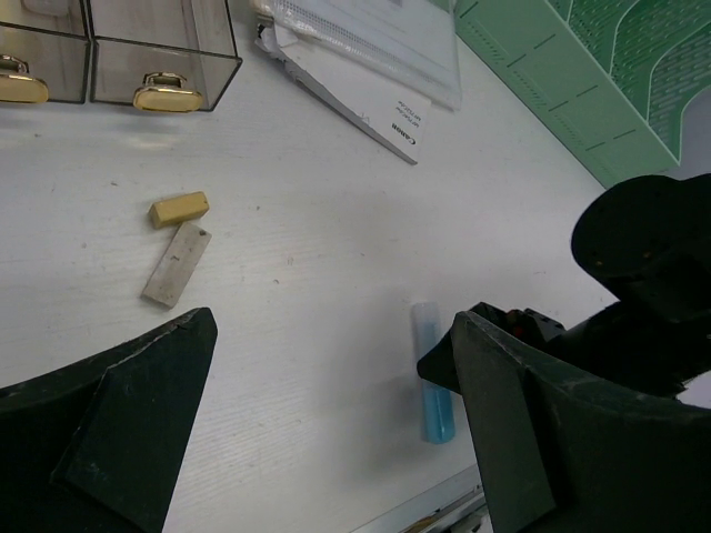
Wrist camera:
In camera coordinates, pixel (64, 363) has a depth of 9.5 inches.
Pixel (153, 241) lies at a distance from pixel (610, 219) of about 10.3 inches.
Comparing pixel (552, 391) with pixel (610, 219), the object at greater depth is pixel (610, 219).
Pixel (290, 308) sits 12.6 inches from the camera.
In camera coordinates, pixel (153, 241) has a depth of 10.9 inches.
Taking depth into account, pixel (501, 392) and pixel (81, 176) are 10.6 inches apart.
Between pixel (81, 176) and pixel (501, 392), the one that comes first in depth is pixel (501, 392).
